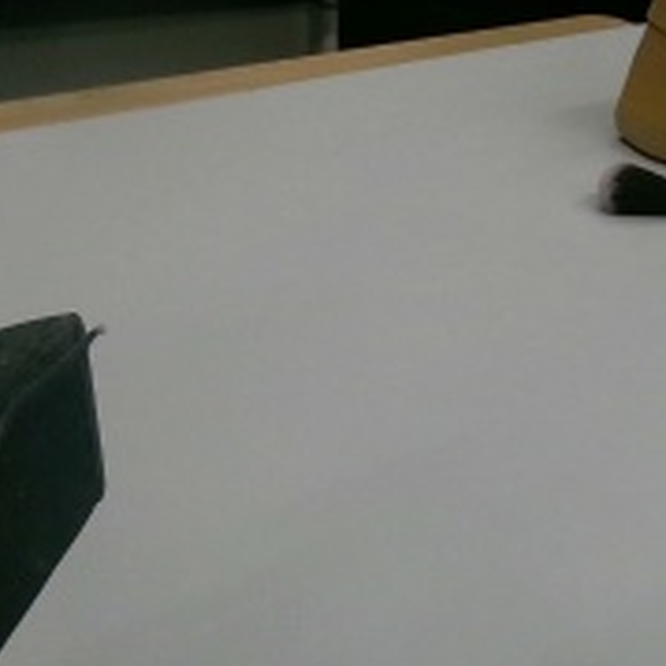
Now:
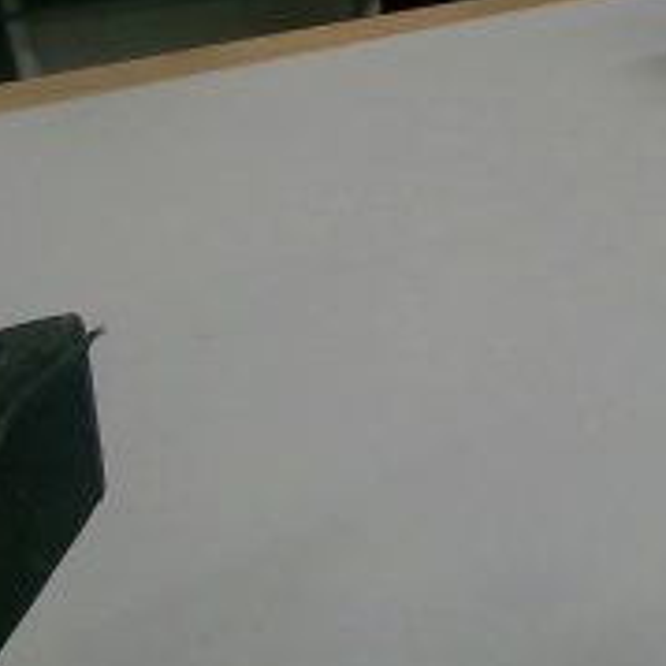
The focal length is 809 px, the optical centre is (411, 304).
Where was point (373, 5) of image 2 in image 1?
[330, 39]
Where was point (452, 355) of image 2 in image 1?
[312, 426]
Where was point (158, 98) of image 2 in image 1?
[58, 142]
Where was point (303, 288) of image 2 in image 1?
[170, 351]
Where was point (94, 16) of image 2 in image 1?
[45, 41]
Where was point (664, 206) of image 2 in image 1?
[555, 267]
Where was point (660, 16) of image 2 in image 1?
[582, 68]
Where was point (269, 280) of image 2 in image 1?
[137, 342]
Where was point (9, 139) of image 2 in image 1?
out of view
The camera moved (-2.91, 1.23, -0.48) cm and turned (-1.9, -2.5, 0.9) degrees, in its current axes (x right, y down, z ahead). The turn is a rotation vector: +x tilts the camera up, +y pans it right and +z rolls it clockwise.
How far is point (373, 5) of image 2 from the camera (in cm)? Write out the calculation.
Match in image 1: (330, 39)
Lens distortion: small
Without the rotation = (330, 39) rotated by (1.9, 2.5, -0.9) degrees = (360, 11)
Disparity in x = 360 − 373 = -13 px
Pixels from centre = 360 − 411 = -51 px
Depth = (focal length × move right − pixels from centre × move ahead) ÷ disparity = (809 × (-2.91) − (-51) × (-0.48)) ÷ (-13) = (-2354.19 − 24.48) ÷ (-13) = -2378.67 ÷ (-13) = 183.0 cm
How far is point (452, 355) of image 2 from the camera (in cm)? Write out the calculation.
Match in image 1: (312, 426)
Lens distortion: small
Without the rotation = (312, 426) rotated by (1.9, 2.5, -0.9) degrees = (350, 399)
Disparity in x = 350 − 452 = -102 px
Pixels from centre = 350 − 411 = -61 px
Depth = (focal length × move right − pixels from centre × move ahead) ÷ disparity = (809 × (-2.91) − (-61) × (-0.48)) ÷ (-102) = (-2354.19 − 29.28) ÷ (-102) = -2383.47 ÷ (-102) = 23.4 cm
